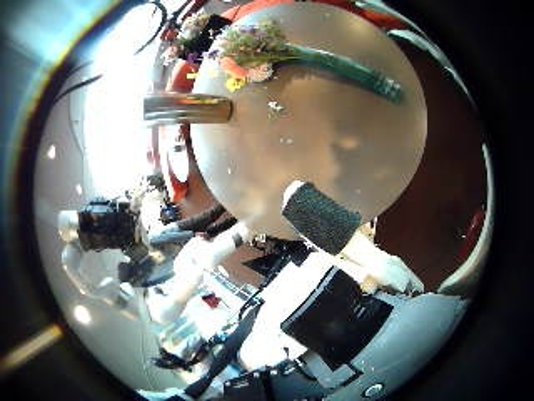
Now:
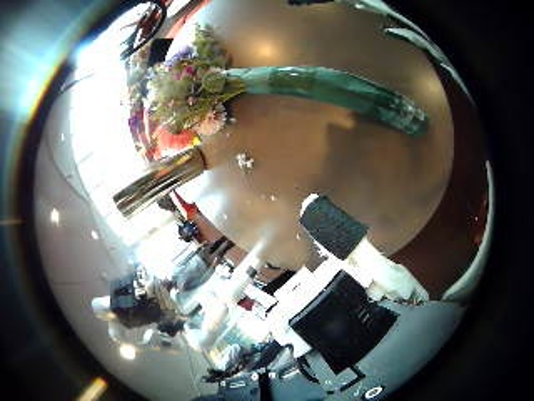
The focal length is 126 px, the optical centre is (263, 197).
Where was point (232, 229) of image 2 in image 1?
[231, 188]
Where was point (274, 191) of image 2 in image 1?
[291, 135]
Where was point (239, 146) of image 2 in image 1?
[273, 96]
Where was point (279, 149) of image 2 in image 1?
[306, 100]
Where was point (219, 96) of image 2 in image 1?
[276, 55]
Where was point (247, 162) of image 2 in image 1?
[277, 108]
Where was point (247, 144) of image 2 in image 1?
[281, 95]
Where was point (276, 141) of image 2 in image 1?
[304, 94]
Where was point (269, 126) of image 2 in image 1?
[302, 85]
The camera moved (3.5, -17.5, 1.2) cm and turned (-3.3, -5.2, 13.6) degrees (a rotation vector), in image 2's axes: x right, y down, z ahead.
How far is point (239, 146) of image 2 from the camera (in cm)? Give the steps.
Same point in image 1: (273, 96)
Lens distortion: too large to triangulate
Depth by eye ≈ 24.7 cm
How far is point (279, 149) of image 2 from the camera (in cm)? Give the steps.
Same point in image 1: (306, 100)
Lens distortion: too large to triangulate
Depth by eye ≈ 20.2 cm
